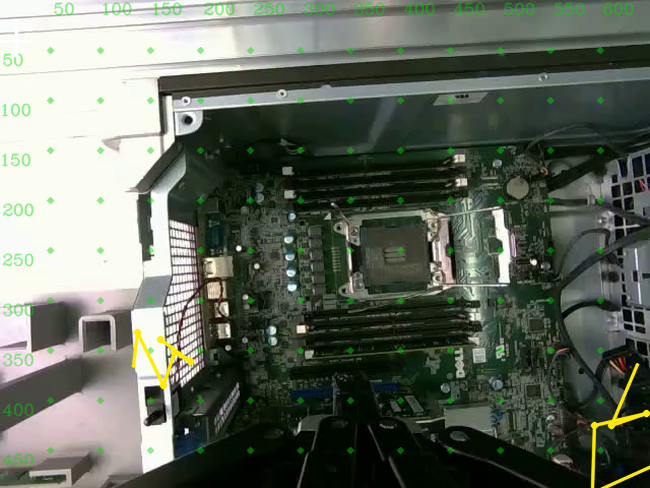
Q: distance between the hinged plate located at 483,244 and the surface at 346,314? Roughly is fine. 14 cm
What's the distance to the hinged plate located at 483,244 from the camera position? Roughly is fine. 35 cm
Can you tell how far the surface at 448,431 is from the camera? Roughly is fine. 11 cm
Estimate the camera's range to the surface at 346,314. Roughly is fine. 35 cm
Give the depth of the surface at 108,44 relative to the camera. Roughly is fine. 38 cm
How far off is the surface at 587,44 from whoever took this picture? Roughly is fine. 37 cm
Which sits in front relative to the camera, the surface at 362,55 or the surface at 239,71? The surface at 239,71
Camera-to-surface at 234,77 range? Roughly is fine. 21 cm
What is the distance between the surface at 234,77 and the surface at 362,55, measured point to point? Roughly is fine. 21 cm
